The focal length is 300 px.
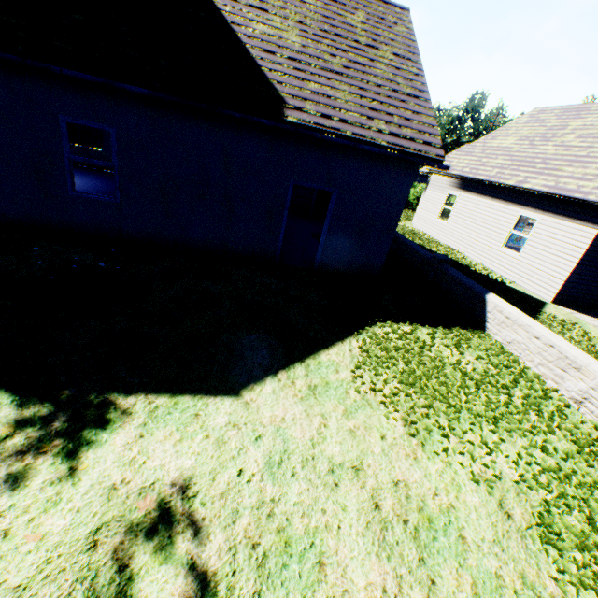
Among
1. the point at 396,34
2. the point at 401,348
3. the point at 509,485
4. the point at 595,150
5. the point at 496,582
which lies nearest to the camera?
the point at 496,582

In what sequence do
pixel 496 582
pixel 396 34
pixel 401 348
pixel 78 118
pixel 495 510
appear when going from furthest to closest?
1. pixel 396 34
2. pixel 78 118
3. pixel 401 348
4. pixel 495 510
5. pixel 496 582

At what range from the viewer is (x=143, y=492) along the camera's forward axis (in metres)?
2.71

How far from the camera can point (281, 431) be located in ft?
11.8

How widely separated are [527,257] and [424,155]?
757 centimetres

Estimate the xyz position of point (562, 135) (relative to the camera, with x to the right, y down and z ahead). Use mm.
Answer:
(12027, -7455, 13672)

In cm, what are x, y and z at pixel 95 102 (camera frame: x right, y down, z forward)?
(-414, -401, 609)

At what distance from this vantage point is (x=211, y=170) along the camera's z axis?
702 centimetres

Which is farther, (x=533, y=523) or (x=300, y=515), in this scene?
(x=533, y=523)

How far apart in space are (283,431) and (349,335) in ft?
8.82

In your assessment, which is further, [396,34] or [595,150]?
[595,150]

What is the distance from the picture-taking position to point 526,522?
10.6 ft

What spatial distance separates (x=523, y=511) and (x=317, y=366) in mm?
2949

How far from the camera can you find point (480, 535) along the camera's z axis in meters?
3.00

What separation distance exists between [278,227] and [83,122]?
4.64m

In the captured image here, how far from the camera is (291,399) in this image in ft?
13.4

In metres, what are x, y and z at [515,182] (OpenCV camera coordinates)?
(9.03, -4.85, 12.48)

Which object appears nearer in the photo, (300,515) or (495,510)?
(300,515)

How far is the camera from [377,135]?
716 cm

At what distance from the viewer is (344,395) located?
435cm

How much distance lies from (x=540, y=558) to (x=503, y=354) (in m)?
4.24

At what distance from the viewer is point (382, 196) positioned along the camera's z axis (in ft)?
26.1

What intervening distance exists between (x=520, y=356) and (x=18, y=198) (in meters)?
11.5
